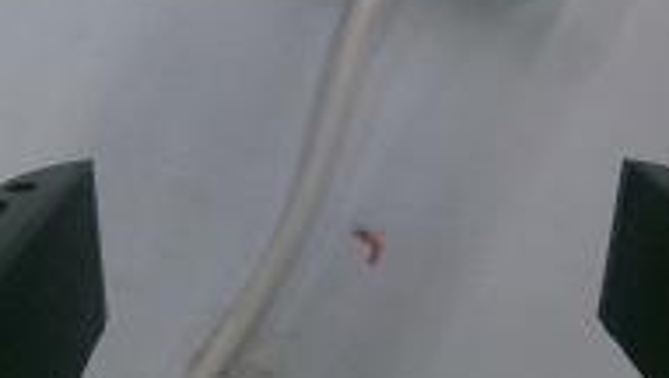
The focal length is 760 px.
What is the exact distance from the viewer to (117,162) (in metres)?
0.226

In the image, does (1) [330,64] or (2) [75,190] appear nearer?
(2) [75,190]

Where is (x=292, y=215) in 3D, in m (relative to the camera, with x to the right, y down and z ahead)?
(-0.013, 0.008, 0.220)

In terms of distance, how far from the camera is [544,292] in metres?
0.216

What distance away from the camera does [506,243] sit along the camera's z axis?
21.8 cm

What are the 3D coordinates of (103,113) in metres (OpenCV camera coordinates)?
(-0.070, -0.023, 0.227)

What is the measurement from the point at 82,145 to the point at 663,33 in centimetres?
17.2

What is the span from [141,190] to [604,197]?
0.436 ft

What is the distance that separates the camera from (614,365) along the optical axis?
0.700 ft

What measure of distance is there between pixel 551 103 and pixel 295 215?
79mm

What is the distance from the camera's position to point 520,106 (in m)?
0.221

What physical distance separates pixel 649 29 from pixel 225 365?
0.154m

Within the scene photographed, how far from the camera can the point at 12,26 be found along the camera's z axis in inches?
9.12

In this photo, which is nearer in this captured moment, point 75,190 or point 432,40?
point 75,190

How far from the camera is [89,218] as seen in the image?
0.376 ft

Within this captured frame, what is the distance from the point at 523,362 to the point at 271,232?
0.080m

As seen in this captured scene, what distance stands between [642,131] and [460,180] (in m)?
0.052

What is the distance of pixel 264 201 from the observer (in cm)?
22.2

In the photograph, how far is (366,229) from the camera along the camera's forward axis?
0.220m

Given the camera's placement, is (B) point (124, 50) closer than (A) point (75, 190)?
No

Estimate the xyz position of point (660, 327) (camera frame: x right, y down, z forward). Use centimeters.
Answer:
(4.4, 1.9, 10.4)
